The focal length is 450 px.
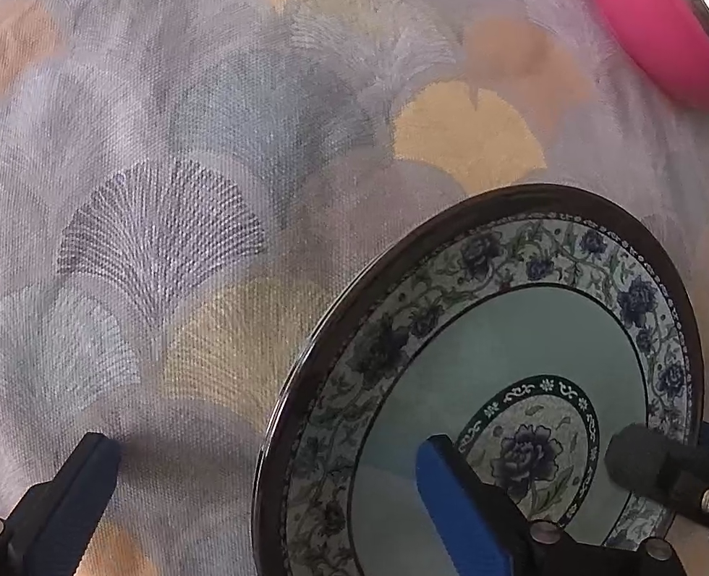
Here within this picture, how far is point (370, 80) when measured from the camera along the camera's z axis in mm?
221

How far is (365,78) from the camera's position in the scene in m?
0.220

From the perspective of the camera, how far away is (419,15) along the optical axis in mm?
233

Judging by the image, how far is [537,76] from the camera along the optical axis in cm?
25.1

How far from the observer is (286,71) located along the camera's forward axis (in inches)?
8.36

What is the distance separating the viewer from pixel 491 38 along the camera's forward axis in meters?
0.244

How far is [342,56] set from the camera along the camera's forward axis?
219 millimetres

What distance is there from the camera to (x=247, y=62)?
208mm

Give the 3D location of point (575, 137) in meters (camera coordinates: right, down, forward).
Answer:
(0.148, -0.097, 0.256)

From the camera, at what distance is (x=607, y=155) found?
264 millimetres
